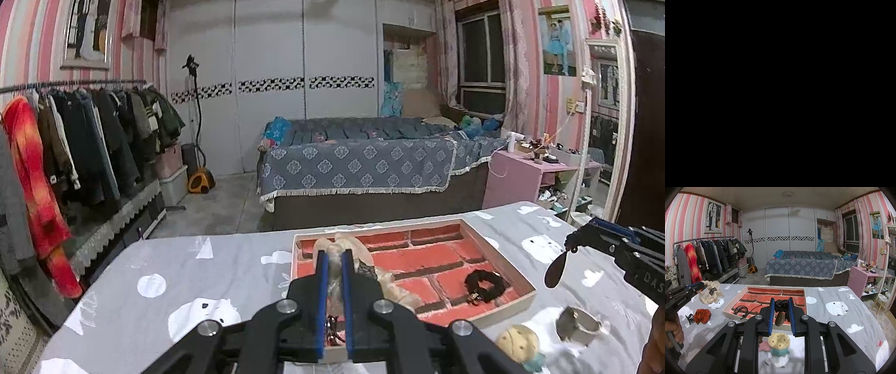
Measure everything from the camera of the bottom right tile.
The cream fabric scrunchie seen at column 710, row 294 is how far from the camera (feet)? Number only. 0.6
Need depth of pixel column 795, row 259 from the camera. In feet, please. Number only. 5.0
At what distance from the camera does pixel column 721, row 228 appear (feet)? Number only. 6.4
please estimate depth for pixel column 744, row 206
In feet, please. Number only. 7.9
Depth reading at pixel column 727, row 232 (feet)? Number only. 7.6
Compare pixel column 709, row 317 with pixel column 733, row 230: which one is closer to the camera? pixel column 709, row 317
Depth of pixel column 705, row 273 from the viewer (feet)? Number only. 5.0
